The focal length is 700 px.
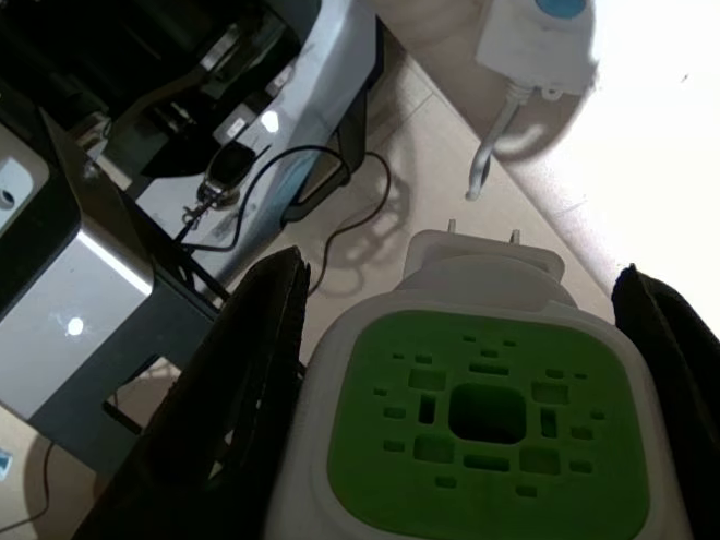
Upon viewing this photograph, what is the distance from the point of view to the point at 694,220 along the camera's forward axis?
33.5cm

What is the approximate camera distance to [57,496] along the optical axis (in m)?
1.783

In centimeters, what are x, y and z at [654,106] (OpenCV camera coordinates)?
(13.5, -7.5, 31.6)

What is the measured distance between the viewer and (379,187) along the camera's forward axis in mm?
1170

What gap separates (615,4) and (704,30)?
0.040 metres

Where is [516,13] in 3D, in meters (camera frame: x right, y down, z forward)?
(0.069, -0.112, 0.310)

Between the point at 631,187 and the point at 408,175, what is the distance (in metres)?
0.831

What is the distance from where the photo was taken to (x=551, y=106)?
0.323m

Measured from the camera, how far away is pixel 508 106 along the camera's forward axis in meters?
0.322

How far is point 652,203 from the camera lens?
13.11 inches

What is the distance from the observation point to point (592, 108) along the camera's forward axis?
32.0 cm

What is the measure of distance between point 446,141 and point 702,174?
0.809 m

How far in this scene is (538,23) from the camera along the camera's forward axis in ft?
1.017

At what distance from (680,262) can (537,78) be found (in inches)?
4.67

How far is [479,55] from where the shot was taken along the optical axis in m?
0.319

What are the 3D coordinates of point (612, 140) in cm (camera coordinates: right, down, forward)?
(11.8, -6.0, 32.4)
